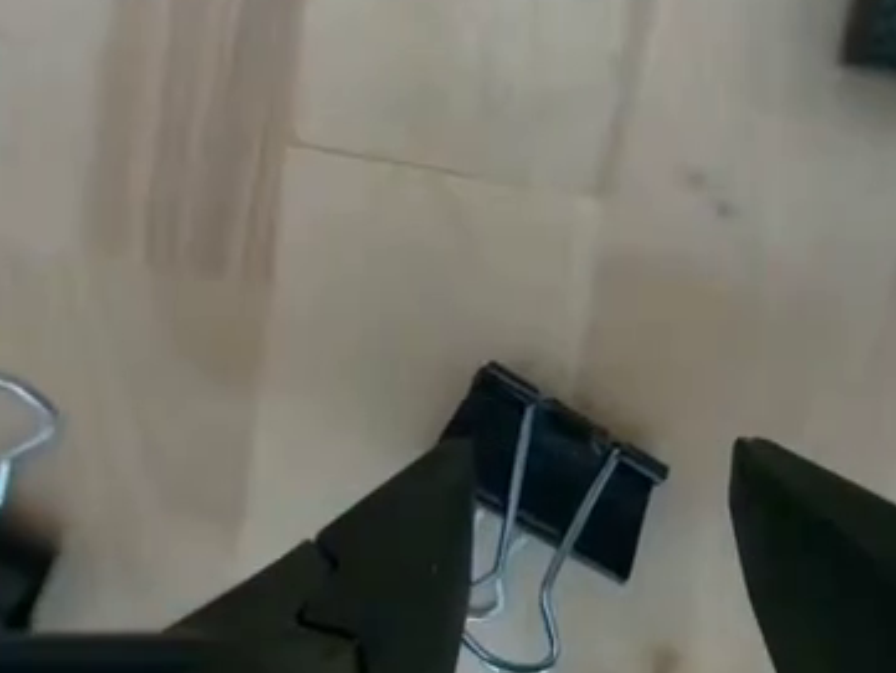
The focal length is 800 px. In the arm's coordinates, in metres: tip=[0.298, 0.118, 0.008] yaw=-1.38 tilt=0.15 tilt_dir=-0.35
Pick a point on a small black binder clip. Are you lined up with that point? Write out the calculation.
Small black binder clip: at (557, 507)
Going straight down, the gripper lands at: (586, 430)
Gap right in the image ≈ -0.004 m
Gap up in the image ≈ -0.012 m
Image right, in the arm's axes = (cos(yaw), sin(yaw)) = (cos(-1.38), sin(-1.38)) = (0.190, -0.982)
Image up, in the arm's axes = (-sin(yaw), cos(yaw)) = (0.982, 0.190)
Move = gap right · image right + gap up · image up = -0.004 · (0.190, -0.982) + (-0.012) · (0.982, 0.190) = (-0.013, 0.002) m
Goal = tip + move = (0.298, 0.118) + (-0.013, 0.002) = (0.285, 0.120) m
Length of the move = √((-0.013)² + 0.002²) = 0.013 m
Lined up (within 0.02 m)? 0.013 < 0.02, so yes
